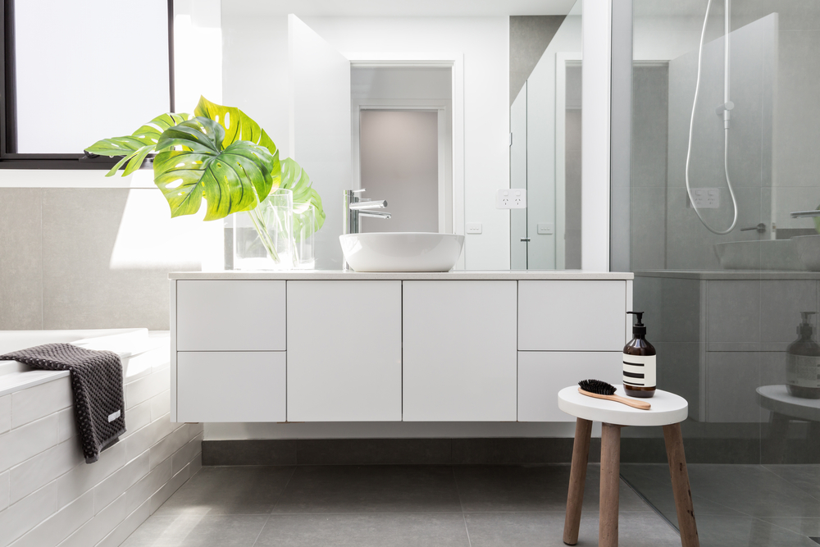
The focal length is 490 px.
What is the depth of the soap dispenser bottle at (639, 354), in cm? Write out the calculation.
Opposite edges: (639, 311), (639, 397)
Real size ≈ 22.2 cm
Apparent size = 397 − 311 = 86 px
Depth = focal length × real size / apparent size = 490 × 22.2 / 86 = 126.5 cm
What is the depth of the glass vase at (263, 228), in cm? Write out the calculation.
Opposite edges: (279, 188), (279, 269)
Real size ≈ 30.3 cm
Apparent size = 269 − 188 = 81 px
Depth = focal length × real size / apparent size = 490 × 30.3 / 81 = 183.3 cm
